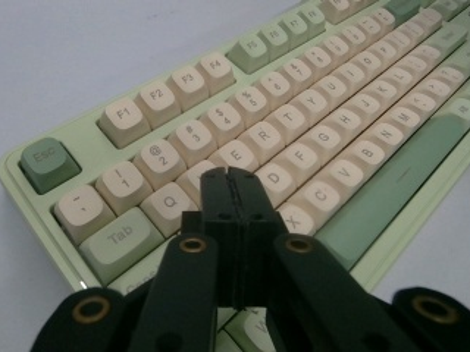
(1) Which side of the image has the green Esc key seen at column 49, row 165 in it, left or right?
Solution: left
(2) If the keyboard seen at column 344, row 101 were pushed sideways toward the image's middle, would it go right or left?
Solution: left
(3) In normalised coordinates running from -1 at the left edge to +1 at the right edge, is the green Esc key seen at column 49, row 165's horizontal coordinate positive or negative?
Solution: negative
(4) Because of the keyboard seen at column 344, row 101, which side of the frame is the risky lane, right or left?
Solution: right
